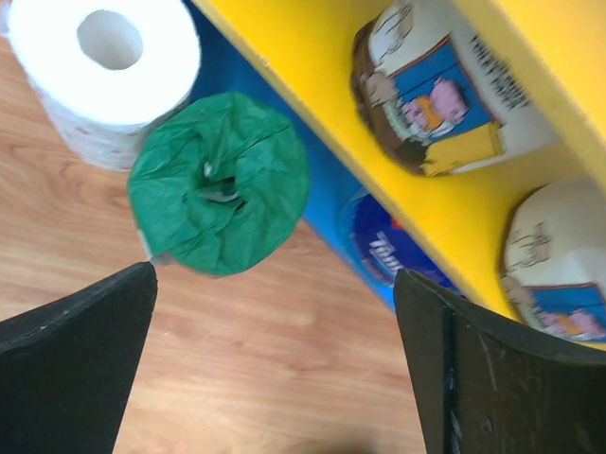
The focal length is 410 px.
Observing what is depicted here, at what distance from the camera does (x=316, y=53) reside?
0.871 ft

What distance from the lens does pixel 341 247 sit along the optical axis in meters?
0.40

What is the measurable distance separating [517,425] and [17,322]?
10.4 cm

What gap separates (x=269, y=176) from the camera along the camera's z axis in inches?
10.31

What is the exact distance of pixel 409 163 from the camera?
0.26m

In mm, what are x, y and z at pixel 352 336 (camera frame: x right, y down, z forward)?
(49, 109, 406)

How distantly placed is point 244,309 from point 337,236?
113 millimetres

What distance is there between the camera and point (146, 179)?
24.3 centimetres

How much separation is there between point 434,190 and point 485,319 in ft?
0.67

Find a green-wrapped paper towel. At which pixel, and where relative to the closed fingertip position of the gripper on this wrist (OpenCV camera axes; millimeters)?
(219, 194), offset (-43, -38, 110)

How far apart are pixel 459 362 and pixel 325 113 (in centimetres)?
20.0

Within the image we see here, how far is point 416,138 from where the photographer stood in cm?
24.1

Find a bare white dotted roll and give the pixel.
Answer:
(110, 66)

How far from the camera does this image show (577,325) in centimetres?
25.7

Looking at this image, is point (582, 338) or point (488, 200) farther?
point (488, 200)

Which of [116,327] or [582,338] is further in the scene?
[582,338]

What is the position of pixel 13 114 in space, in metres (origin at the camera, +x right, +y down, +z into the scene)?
(-0.235, -0.091, 0.319)

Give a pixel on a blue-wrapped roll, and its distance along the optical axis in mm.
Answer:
[384, 251], 338 mm

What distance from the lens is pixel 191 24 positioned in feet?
0.87

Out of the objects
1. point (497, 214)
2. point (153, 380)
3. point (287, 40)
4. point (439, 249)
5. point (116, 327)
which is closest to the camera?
point (116, 327)
